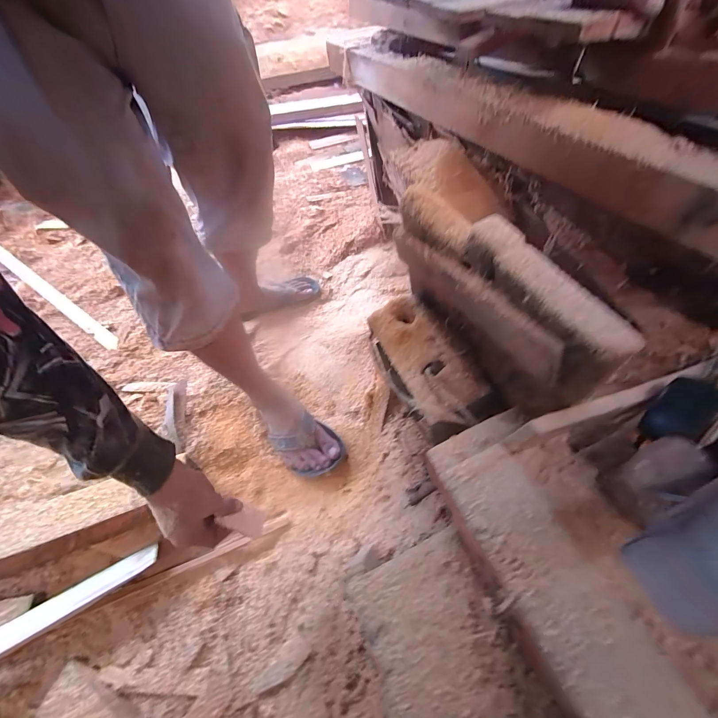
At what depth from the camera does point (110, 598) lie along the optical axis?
497 millimetres

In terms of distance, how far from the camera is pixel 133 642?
0.460 m

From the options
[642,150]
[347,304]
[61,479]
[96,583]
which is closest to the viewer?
[642,150]

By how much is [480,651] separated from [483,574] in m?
0.051

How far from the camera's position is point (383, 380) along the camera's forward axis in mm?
626

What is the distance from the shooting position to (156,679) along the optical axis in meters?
0.426

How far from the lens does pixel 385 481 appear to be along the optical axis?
0.513 metres

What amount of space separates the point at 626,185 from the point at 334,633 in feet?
2.151

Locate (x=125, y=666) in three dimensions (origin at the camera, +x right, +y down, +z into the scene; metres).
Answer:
(-0.332, 0.437, 0.443)

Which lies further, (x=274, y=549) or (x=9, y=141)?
(x=274, y=549)

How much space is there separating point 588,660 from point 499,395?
0.202m

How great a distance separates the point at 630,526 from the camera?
0.723 feet

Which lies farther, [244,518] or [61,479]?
[61,479]

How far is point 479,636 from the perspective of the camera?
0.246 meters

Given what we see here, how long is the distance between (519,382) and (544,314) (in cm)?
10.3

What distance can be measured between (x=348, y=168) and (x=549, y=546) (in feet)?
5.056

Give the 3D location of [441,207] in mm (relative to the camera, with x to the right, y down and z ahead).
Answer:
(82, -150, 308)

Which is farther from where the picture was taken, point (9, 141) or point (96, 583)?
point (96, 583)

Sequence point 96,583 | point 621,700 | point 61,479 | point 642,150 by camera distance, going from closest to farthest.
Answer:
1. point 621,700
2. point 642,150
3. point 96,583
4. point 61,479

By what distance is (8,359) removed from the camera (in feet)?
0.805

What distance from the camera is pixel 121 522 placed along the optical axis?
1.711 feet

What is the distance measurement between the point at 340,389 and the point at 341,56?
776 mm

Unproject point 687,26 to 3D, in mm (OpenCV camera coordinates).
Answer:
(347, -351, 329)
